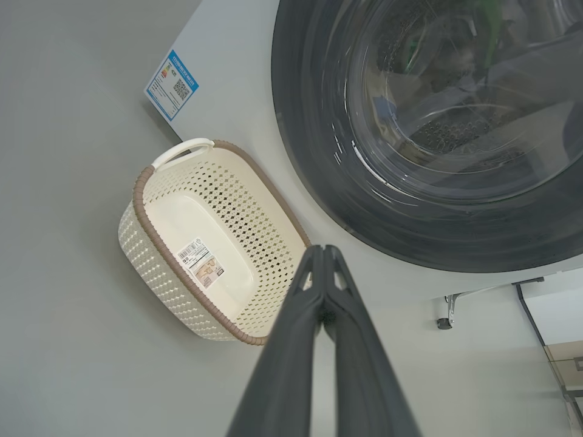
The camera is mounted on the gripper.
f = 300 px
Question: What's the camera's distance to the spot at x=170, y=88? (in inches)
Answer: 20.5 in.

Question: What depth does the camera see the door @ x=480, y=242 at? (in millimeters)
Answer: 381 mm.

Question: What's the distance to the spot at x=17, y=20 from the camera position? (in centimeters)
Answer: 47.2 cm.

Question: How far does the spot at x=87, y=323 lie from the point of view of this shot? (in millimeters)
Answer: 406 mm.

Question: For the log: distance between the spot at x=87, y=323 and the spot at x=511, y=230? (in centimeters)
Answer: 56.4 cm.

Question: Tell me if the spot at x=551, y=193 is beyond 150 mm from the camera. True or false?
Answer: True.

